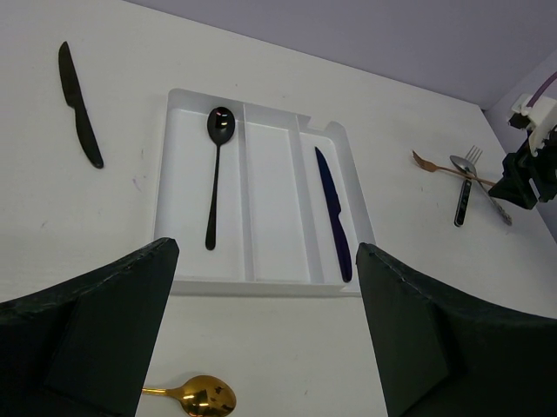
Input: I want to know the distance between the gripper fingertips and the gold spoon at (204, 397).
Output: approximately 21.7 centimetres
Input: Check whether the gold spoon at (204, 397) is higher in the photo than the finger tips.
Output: no
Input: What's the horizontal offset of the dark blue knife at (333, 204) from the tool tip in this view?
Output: right 8.1 centimetres
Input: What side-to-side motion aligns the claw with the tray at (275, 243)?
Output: right 0.1 centimetres
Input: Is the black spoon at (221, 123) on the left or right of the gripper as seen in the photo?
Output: left
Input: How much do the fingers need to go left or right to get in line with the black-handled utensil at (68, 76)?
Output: left 26.3 centimetres
